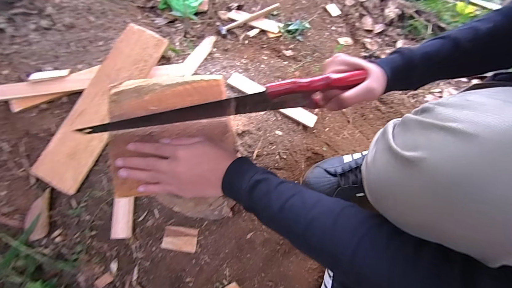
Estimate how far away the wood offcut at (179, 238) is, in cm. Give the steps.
Edges: (163, 236), (197, 241)
True size: about 7.3 cm
Size in the image = sqrt((197 - 163)^2 + (241 - 236)^2) = 34 px
Focal length: about 230 px
Distance from the camera = focal length * true size / size in the image = 230 * 7.3 / 34 = 49.4 cm
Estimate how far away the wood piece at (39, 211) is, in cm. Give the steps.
Edges: (44, 190), (42, 237)
True size: about 9.9 cm
Size in the image = sqrt((44 - 42)^2 + (237 - 190)^2) = 47 px
Distance from the camera = focal length * true size / size in the image = 230 * 9.9 / 47 = 48.4 cm
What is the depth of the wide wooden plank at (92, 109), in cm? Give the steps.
Edges: (149, 30), (50, 185)
True size: about 41.3 cm
Size in the image = sqrt((149 - 50)^2 + (185 - 30)^2) = 184 px
Distance from the camera = focal length * true size / size in the image = 230 * 41.3 / 184 = 51.6 cm
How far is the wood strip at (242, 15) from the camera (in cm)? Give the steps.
Edges: (222, 13), (280, 30)
True size: about 21.8 cm
Size in the image = sqrt((280 - 222)^2 + (30 - 13)^2) = 60 px
Distance from the camera = focal length * true size / size in the image = 230 * 21.8 / 60 = 83.6 cm
